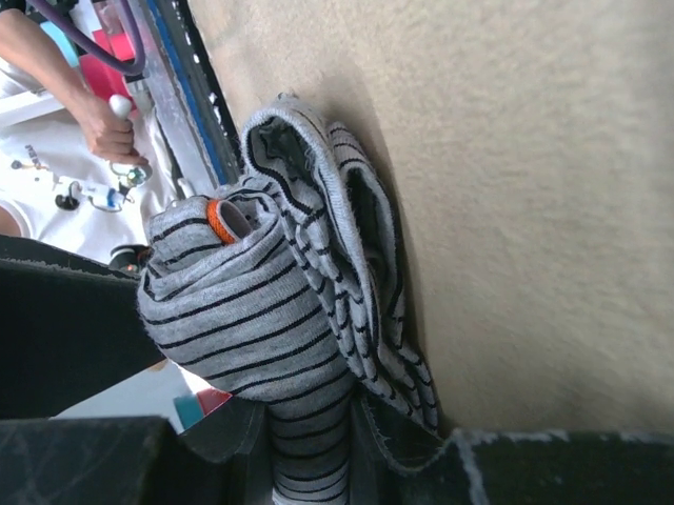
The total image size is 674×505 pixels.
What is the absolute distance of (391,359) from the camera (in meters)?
0.098

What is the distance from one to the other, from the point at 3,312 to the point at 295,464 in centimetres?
10.0

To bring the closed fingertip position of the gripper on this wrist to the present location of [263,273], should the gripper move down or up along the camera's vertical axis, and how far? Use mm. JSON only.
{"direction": "up", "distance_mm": 33}

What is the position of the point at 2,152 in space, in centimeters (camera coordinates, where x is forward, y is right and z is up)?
(93.4, -70.7, 21.3)

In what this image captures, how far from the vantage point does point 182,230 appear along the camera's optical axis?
0.352 feet

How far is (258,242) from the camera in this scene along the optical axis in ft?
0.327

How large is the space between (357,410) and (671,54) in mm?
89

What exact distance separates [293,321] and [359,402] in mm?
25

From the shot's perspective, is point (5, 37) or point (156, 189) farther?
point (156, 189)

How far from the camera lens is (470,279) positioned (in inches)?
2.69

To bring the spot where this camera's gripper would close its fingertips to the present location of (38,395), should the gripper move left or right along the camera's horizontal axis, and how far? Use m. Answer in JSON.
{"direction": "left", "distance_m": 0.091}

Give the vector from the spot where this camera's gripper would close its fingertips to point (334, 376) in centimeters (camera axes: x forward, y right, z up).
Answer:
(-4.0, 0.7, 0.9)

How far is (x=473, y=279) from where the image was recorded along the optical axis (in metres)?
0.067

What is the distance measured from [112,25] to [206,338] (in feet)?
2.516

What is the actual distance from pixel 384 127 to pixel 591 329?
0.138 feet

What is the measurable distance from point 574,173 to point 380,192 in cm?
4.1

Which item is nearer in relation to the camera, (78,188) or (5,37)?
(5,37)

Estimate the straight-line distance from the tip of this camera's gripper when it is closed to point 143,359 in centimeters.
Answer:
5.7

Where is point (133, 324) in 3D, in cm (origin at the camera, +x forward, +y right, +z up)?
(14.3, -6.5, -2.3)

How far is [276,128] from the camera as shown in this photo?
97mm

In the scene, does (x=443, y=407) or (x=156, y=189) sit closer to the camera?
(x=443, y=407)

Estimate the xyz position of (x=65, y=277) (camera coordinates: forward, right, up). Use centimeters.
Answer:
(13.3, -8.1, -0.7)

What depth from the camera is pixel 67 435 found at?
0.105 ft

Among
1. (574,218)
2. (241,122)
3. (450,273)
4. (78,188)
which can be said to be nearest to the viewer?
(574,218)

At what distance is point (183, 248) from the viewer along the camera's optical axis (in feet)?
0.353

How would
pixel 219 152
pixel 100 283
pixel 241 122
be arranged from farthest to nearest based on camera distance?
1. pixel 219 152
2. pixel 241 122
3. pixel 100 283

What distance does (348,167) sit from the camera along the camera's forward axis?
3.26 inches
